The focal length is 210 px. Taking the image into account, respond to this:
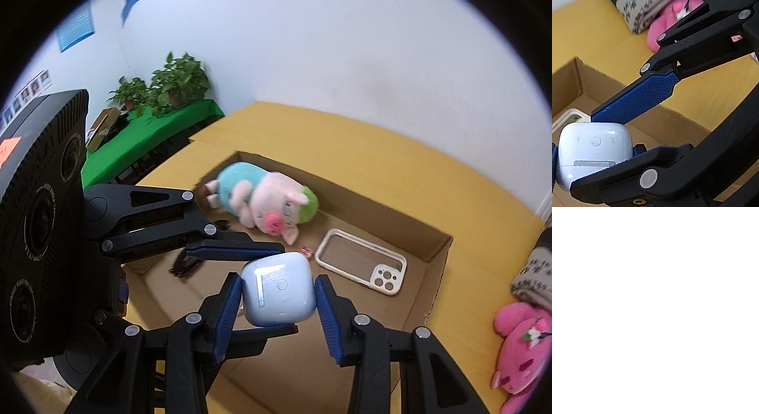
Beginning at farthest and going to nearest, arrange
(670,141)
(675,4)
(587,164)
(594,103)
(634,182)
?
(675,4) → (594,103) → (670,141) → (587,164) → (634,182)

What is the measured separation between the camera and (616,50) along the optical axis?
20.28 inches

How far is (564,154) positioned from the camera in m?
0.094

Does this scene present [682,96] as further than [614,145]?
Yes

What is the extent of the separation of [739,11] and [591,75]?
11.62 inches

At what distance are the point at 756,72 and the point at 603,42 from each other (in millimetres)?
405

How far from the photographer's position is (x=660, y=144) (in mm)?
331

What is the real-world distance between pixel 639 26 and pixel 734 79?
293mm

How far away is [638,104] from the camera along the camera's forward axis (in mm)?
115

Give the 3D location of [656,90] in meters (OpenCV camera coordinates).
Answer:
(0.001, -0.007, 0.111)

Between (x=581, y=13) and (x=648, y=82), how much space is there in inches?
27.99

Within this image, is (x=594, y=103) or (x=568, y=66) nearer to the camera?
(x=568, y=66)

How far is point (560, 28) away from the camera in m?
0.613

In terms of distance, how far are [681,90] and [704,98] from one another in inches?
1.95

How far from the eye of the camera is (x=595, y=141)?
0.104m

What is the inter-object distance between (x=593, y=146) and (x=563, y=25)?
0.659 m

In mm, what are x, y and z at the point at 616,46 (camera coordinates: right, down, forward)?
(-99, -148, 529)

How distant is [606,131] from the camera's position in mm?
109

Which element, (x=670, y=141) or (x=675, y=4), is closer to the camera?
(x=670, y=141)

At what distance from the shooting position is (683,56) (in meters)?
0.105

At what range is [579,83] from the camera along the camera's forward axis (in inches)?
14.75

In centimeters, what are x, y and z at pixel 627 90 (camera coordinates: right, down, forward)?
(-1.5, -0.7, 11.1)

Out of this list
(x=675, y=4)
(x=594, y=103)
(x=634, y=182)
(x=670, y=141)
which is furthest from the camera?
(x=675, y=4)
